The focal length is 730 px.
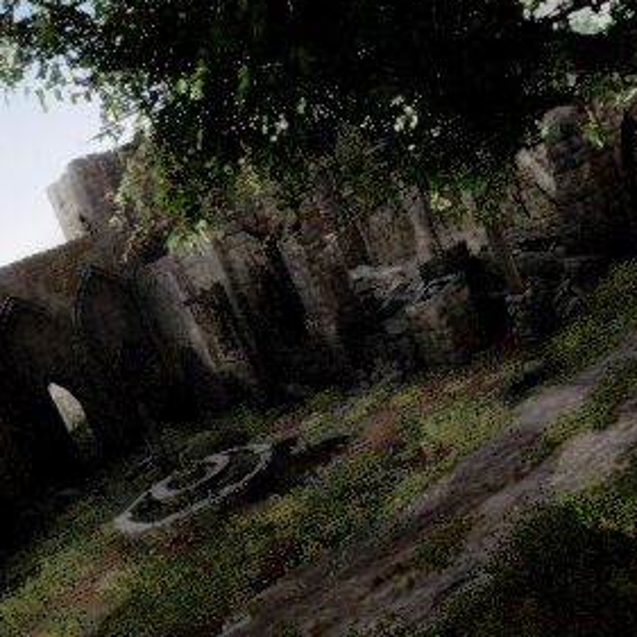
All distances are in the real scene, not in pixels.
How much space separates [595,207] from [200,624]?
58.1 feet

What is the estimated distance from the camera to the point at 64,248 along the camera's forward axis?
33.4m

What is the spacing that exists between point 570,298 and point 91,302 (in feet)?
73.3

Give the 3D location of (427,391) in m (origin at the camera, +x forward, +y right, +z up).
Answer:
(18.21, 2.70, -1.84)

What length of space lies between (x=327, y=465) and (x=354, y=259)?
27.5m

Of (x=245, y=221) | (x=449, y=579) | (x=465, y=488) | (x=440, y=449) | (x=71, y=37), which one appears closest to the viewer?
(x=71, y=37)

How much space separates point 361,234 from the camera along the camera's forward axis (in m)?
43.2

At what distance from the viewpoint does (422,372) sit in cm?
1982

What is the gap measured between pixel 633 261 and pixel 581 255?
145 centimetres

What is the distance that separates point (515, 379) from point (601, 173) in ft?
33.5

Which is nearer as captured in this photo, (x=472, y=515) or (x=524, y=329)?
(x=472, y=515)

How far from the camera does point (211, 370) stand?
31745 millimetres

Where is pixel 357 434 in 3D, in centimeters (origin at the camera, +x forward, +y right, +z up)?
(1739, 91, -280)

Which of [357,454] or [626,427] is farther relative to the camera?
[357,454]

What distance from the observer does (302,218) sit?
74.2 feet

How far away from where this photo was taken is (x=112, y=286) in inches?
1371

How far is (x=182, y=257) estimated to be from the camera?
2986 centimetres

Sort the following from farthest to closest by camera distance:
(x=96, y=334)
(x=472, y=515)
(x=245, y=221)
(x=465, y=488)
1. (x=96, y=334)
2. (x=245, y=221)
3. (x=465, y=488)
4. (x=472, y=515)

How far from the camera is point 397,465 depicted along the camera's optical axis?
14496 mm

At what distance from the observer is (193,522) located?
51.3 ft

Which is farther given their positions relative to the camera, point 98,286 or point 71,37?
point 98,286

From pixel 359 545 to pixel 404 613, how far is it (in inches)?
94.2

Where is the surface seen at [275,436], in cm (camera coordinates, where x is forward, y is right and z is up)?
(2045, -124, -337)
